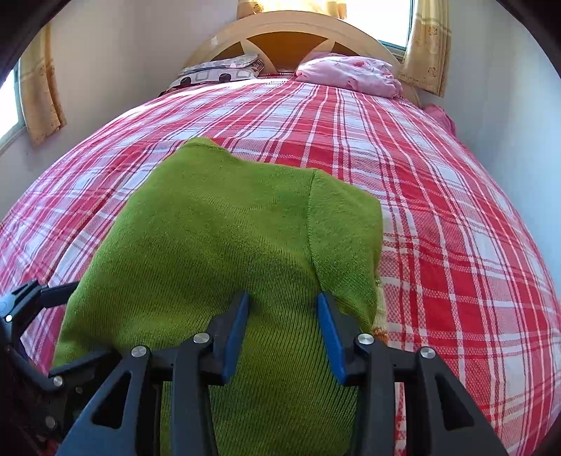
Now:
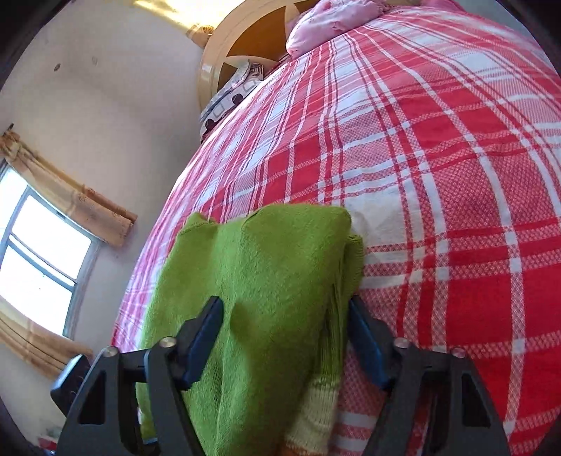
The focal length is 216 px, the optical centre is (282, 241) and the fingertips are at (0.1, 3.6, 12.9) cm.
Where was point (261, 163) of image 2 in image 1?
[273, 140]
